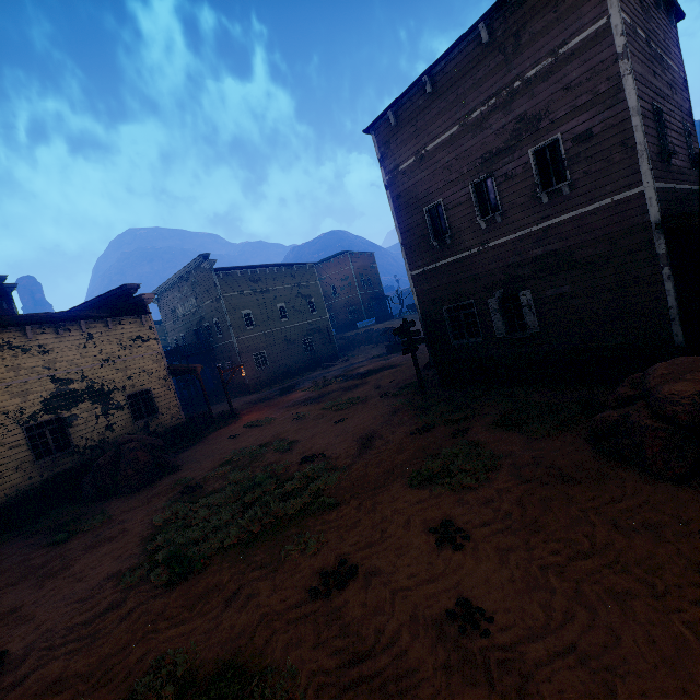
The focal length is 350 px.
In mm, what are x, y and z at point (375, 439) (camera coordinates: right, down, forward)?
(807, 2800, 10992)

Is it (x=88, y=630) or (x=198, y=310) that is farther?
(x=198, y=310)

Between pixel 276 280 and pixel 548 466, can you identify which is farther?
pixel 276 280

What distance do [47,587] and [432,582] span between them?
8.57m

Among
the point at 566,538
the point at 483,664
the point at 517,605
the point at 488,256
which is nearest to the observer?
the point at 483,664

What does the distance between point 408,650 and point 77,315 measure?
60.5ft

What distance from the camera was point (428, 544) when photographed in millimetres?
5590

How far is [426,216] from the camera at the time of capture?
13.3 meters

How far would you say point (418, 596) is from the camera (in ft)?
15.2

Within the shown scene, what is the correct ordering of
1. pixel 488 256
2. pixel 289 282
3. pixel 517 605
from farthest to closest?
pixel 289 282
pixel 488 256
pixel 517 605

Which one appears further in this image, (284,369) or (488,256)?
(284,369)

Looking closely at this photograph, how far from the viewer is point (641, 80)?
8727mm

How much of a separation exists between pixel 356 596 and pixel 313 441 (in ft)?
26.4

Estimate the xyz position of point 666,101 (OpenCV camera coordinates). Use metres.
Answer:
(9.36, -7.36, 10.35)

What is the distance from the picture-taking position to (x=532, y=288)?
36.4 feet

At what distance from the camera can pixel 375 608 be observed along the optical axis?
15.3 feet

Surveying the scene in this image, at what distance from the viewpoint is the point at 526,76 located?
9719 millimetres

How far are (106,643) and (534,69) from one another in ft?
51.2

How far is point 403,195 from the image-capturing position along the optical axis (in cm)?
1397

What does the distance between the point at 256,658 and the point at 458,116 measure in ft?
47.0

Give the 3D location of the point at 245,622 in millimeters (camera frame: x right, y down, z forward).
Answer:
(-1520, 3972, 5094)

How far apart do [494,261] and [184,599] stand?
12.1 metres

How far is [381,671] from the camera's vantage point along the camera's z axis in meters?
3.84
